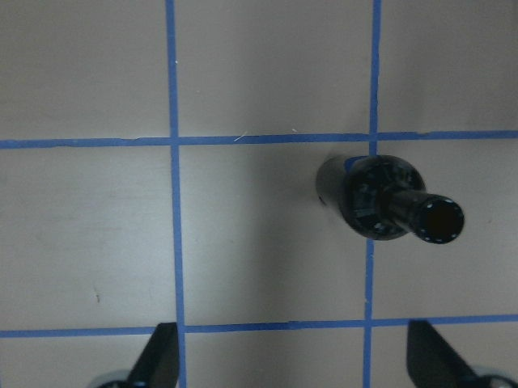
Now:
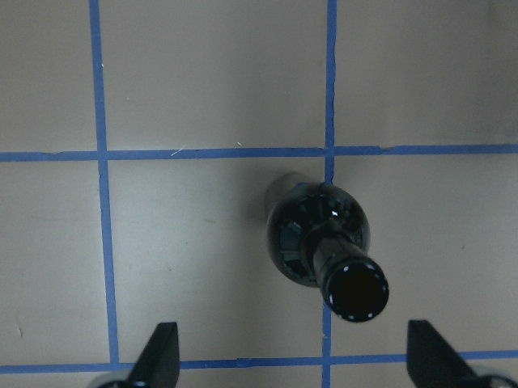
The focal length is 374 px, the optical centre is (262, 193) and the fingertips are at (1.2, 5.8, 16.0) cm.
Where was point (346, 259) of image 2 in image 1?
[428, 199]
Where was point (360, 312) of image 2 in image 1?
[446, 237]
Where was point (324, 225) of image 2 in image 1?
[393, 185]
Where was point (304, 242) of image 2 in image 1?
[379, 199]
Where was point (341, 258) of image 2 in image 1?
[424, 199]
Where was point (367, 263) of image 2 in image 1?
[446, 199]
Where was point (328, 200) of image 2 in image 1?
[392, 167]
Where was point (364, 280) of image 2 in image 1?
[447, 213]
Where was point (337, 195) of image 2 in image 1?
[398, 163]
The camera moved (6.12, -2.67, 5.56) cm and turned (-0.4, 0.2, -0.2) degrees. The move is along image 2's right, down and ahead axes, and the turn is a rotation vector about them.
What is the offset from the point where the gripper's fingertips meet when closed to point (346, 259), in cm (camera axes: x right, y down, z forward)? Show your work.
In image 1: (428, 199)
Lens distortion: small
With the camera's turn undone = (428, 199) rotated by (0.4, -0.2, 0.2) degrees = (426, 197)
Parallax in x = 426 - 346 = 80 px
Pixels from centre = 426 - 262 = 164 px
Depth = (focal length * move right - pixels from centre * move ahead) / parallax = (374 * 6.12 - 164 * 5.56) / 80 = (2288.88 - 911.84) / 80 = 1377.04 / 80 = 17.2 cm
Right of the camera = (x - centre x) * depth / focal length = (346 - 262) * 17.2 / 374 = 3.9 cm
Down from the camera = (y - centre y) * depth / focal length = (259 - 193) * 17.2 / 374 = 3.0 cm
Offset = (right, down, depth) - fingertips = (3.9, 3.0, 17.2) - (1.2, 5.8, 16.0) = (2.7, -2.8, 1.2) cm
Is that point where the fingertips would close? no
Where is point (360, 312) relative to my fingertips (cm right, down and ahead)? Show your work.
In image 1: (446, 237)
Lens distortion: small
With the camera's turn undone = (446, 237) rotated by (0.4, -0.2, 0.2) degrees = (444, 235)
Parallax in x = 444 - 360 = 84 px
Pixels from centre = 444 - 262 = 182 px
Depth = (focal length * move right - pixels from centre * move ahead) / parallax = (374 * 6.12 - 182 * 5.56) / 84 = (2288.88 - 1011.92) / 84 = 1276.96 / 84 = 15.2 cm
Right of the camera = (x - centre x) * depth / focal length = (360 - 262) * 15.2 / 374 = 4.0 cm
Down from the camera = (y - centre y) * depth / focal length = (312 - 193) * 15.2 / 374 = 4.8 cm
Offset = (right, down, depth) - fingertips = (4.0, 4.8, 15.2) - (1.2, 5.8, 16.0) = (2.8, -1.0, -0.8) cm
Is that point where the fingertips would close? maybe
